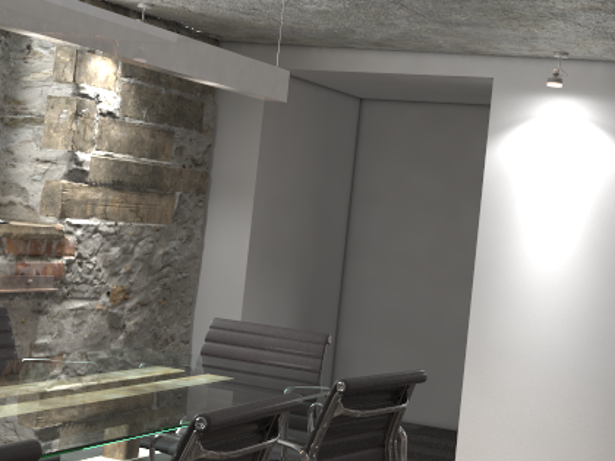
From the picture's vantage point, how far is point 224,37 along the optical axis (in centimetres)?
705

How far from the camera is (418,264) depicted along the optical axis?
817cm

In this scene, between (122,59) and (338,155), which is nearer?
(122,59)

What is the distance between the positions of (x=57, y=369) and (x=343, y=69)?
3.37m

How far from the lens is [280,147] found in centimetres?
737

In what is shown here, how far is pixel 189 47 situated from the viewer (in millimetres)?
3901

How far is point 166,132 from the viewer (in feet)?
22.2

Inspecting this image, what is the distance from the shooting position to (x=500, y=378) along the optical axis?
6535mm

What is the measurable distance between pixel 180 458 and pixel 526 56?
14.2 feet

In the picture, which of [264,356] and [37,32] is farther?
[264,356]

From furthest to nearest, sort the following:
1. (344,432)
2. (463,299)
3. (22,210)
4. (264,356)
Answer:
1. (463,299)
2. (22,210)
3. (264,356)
4. (344,432)

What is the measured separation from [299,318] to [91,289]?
6.08 ft

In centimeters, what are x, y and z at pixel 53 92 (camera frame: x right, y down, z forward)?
(-118, -64, 607)

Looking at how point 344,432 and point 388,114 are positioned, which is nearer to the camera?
point 344,432

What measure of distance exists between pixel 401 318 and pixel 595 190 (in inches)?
85.1

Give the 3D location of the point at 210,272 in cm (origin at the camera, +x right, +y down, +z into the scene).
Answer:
(-54, 23, 723)

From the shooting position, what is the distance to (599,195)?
635cm

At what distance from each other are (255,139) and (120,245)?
1075mm

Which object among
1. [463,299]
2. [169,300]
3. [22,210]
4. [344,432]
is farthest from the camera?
[463,299]

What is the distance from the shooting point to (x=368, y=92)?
26.1ft

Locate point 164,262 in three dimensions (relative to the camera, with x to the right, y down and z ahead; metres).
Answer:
(-0.75, 0.17, 6.87)

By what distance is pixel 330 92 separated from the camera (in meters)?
7.92

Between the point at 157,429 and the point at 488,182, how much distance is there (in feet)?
12.3
